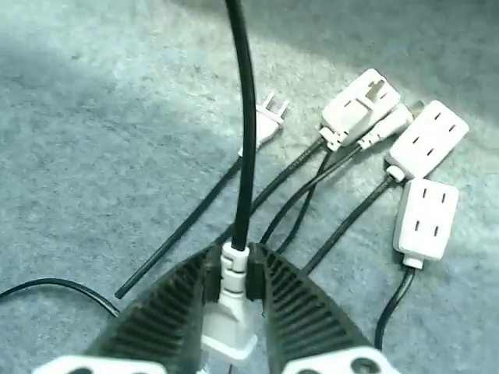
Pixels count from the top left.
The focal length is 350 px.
To move the small white plug at pixel (401,117) to the centre of the picture, should it be slid right or left?
[1] right [2] left
2
To reach the smooth white plastic plug at pixel (369,97) from the image centre, should the gripper move away from or towards the image's right edge?
[1] towards [2] away from
1
Which way, left or right, is the correct direction to pan the camera to centre the smooth white plastic plug at pixel (369,97)?
[1] right [2] left
1
